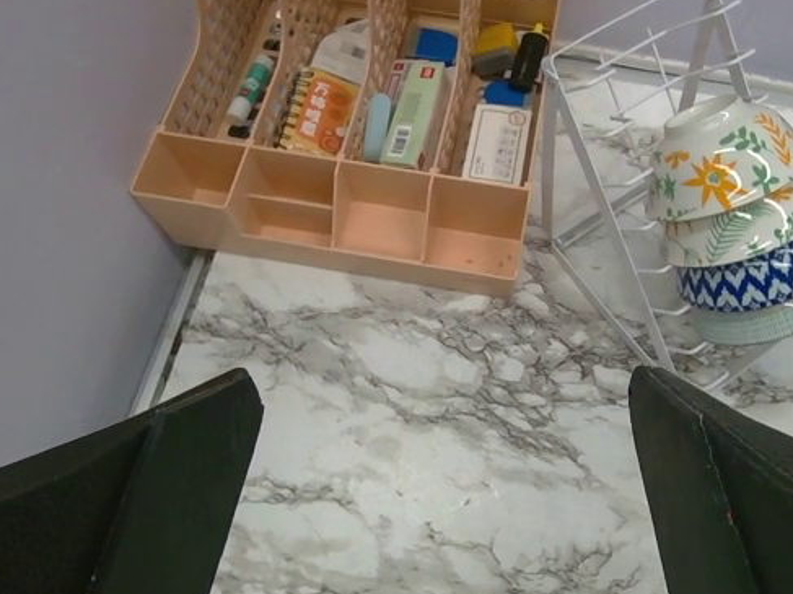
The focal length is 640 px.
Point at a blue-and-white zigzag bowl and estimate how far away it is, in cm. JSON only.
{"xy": [774, 277], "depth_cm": 43.6}
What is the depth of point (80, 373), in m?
0.496
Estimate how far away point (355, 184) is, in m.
0.561
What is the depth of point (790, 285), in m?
0.436
